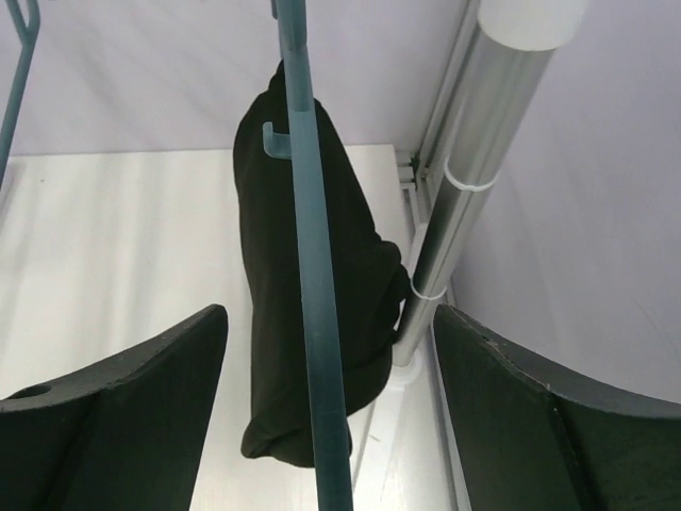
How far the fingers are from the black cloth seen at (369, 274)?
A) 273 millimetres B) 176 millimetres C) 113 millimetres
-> C) 113 millimetres
